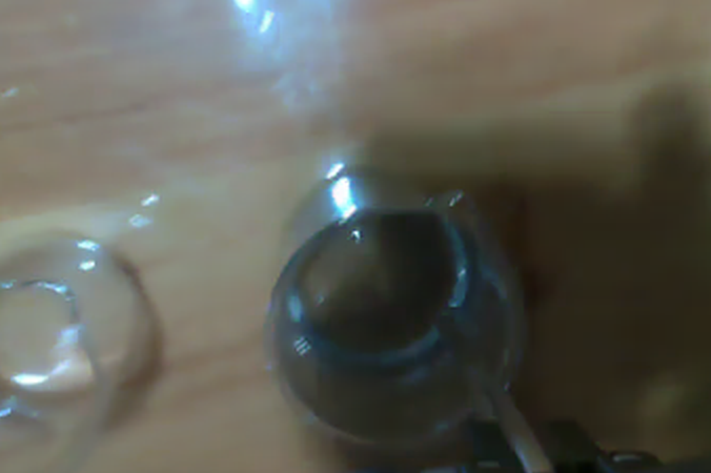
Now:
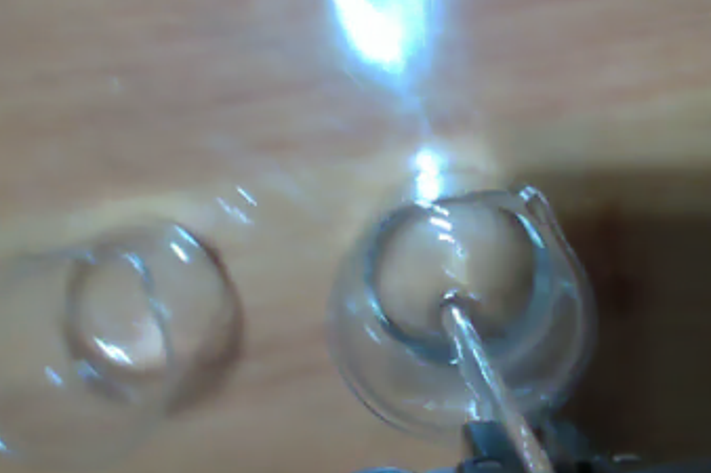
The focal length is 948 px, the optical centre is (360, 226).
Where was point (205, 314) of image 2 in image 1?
[121, 330]
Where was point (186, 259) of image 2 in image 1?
[97, 274]
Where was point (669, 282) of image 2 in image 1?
[581, 266]
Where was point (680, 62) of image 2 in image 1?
[581, 52]
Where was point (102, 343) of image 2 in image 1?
[14, 371]
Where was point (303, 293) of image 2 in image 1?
[222, 300]
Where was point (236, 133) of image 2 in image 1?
[143, 141]
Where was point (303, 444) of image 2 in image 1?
[231, 452]
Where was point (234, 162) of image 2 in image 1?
[142, 172]
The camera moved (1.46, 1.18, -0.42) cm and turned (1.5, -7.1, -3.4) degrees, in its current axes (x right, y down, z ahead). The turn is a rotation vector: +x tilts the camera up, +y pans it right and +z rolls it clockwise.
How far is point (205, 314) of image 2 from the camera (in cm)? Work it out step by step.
Same point in image 1: (121, 330)
Lens distortion: small
With the camera's turn undone = (121, 330) rotated by (-1.5, 7.1, 3.4) degrees = (236, 342)
Parallax in x = 236 − 205 = 31 px
Pixels from centre = 236 − 360 = -124 px
Depth = (focal length × move right − pixels from centre × move ahead) / parallax = (948 × 1.46 − (-124) × (-0.42)) / 31 = (1384.08 − 52.08) / 31 = 1332 / 31 = 43.0 cm
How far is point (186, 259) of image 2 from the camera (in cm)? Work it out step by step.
Same point in image 1: (97, 274)
Lens distortion: small
With the camera's turn undone = (97, 274) rotated by (-1.5, 7.1, 3.4) degrees = (217, 285)
Parallax in x = 217 − 186 = 31 px
Pixels from centre = 217 − 360 = -143 px
Depth = (focal length × move right − pixels from centre × move ahead) / parallax = (948 × 1.46 − (-143) × (-0.42)) / 31 = (1384.08 − 60.06) / 31 = 1324.02 / 31 = 42.7 cm
